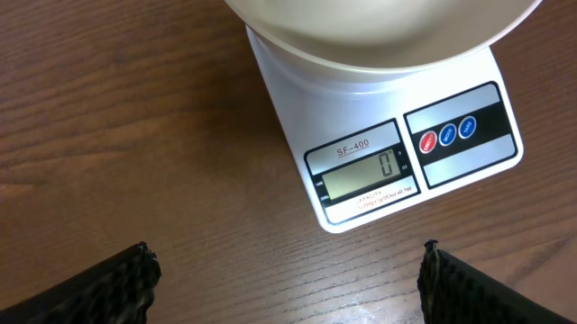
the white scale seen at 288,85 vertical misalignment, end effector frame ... 3.1 cm up
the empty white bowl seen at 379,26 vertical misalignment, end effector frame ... 6.8 cm up
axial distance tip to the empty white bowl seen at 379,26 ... 13.7 cm
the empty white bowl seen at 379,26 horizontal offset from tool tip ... 5.7 cm to the right
